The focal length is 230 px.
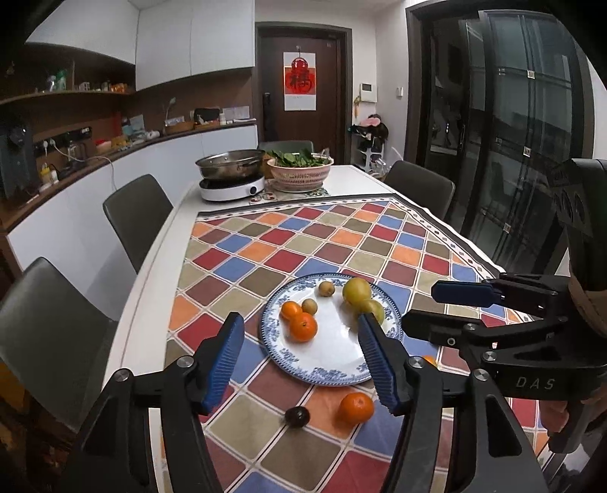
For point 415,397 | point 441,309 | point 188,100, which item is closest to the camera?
point 415,397

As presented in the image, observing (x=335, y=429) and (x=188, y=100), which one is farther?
(x=188, y=100)

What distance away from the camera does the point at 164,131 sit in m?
1.58

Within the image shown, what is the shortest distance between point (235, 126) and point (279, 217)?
4.748ft

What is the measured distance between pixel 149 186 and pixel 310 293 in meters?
0.84

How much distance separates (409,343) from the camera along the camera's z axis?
31.1cm

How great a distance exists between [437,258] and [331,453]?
47.0cm

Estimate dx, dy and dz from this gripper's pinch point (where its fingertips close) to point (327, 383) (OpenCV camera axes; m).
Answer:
(0.033, 0.120, 0.125)

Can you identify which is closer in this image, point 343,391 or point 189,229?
point 343,391

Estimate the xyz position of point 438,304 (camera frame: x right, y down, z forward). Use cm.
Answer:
(25.3, 8.6, 37.1)

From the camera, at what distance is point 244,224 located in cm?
63.1

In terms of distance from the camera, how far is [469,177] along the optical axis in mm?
1280

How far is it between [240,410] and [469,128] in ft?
6.17

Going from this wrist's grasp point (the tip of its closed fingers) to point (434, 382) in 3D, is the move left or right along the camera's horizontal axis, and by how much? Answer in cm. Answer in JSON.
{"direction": "right", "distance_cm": 4.8}

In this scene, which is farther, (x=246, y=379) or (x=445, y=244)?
(x=445, y=244)

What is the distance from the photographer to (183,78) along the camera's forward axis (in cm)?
126.9

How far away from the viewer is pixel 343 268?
0.47 metres

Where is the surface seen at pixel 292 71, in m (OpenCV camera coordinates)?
(-0.083, -1.852, 1.780)

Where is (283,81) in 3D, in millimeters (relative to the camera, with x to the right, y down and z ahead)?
(-169, -1749, 1824)

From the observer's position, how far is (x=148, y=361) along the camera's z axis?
277mm

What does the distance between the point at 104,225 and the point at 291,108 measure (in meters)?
1.98

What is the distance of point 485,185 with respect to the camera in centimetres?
111.7

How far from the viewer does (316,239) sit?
0.56 metres

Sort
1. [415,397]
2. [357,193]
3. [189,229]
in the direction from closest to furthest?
[415,397]
[189,229]
[357,193]

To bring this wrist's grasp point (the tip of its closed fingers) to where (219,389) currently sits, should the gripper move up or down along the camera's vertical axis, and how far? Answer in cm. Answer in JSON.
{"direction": "down", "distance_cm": 1.8}

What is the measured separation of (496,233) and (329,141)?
187.6cm

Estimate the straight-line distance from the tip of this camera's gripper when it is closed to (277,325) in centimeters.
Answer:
22.2
